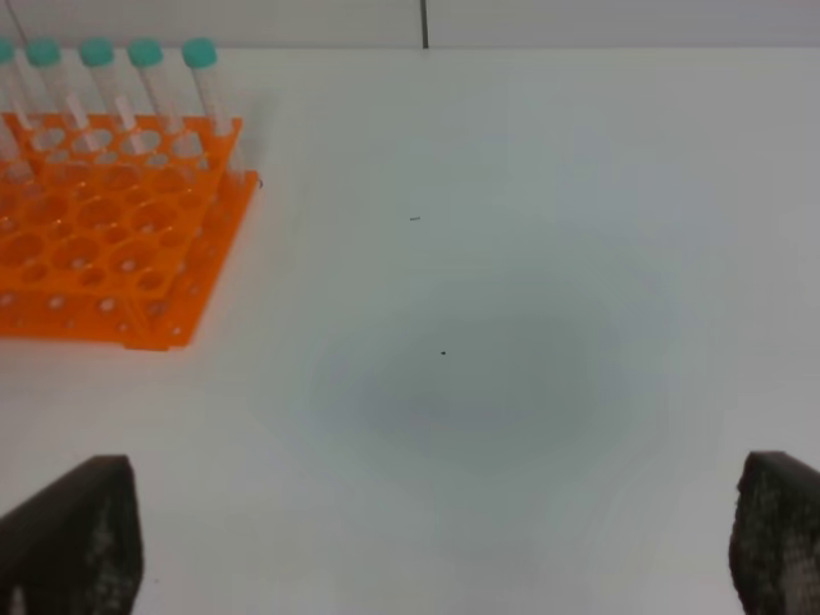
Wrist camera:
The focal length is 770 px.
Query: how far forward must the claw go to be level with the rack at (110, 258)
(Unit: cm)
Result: Ignoring sideways offset, the rack at (110, 258) is ahead of the fingertips along the tool axis by 34.1cm.
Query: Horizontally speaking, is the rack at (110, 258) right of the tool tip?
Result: Nope.
